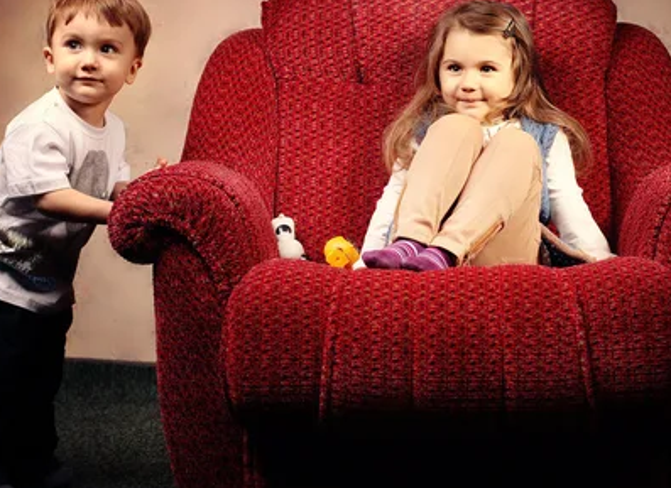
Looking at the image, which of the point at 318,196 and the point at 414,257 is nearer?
the point at 414,257

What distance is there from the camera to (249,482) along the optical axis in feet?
5.71

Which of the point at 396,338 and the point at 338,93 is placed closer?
the point at 396,338

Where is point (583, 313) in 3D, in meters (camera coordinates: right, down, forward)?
(0.36, 0.10, 1.57)

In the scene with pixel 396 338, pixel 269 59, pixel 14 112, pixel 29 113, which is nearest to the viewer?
pixel 396 338

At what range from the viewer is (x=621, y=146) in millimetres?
2266

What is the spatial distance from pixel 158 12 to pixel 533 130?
118 cm

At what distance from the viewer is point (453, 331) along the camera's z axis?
5.14 feet

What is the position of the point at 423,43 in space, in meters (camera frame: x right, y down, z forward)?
(0.19, -0.44, 2.33)

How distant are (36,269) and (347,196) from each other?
26.0 inches

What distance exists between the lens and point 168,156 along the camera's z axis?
292 centimetres

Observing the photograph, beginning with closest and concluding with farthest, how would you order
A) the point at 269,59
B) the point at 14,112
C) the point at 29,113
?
the point at 29,113 < the point at 269,59 < the point at 14,112

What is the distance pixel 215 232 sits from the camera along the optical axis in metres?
1.69

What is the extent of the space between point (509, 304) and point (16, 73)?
1.84 m

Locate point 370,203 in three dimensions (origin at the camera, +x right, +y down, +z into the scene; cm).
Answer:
(8, -9, 231)

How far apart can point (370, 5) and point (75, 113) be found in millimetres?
715

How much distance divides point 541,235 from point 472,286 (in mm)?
548

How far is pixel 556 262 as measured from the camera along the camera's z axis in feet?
7.06

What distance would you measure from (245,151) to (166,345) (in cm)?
59

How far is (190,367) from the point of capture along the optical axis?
1.74m

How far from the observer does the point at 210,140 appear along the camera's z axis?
2.22m

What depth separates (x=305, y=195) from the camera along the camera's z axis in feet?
7.48

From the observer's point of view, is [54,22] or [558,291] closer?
[558,291]
